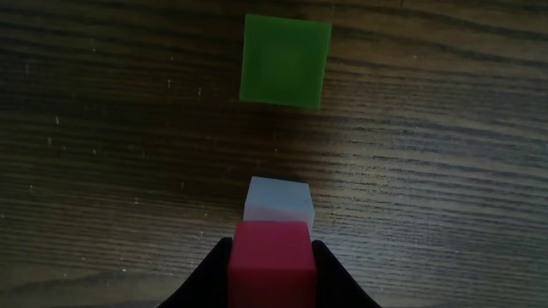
Would a 60 millimeters slot accommodate the smaller green cube at <286, 43> widthwise? Write 1 for yes and 0 for no.
1
Camera-to-smaller green cube at <286, 43> range, in mm?
Approx. 83 millimeters.
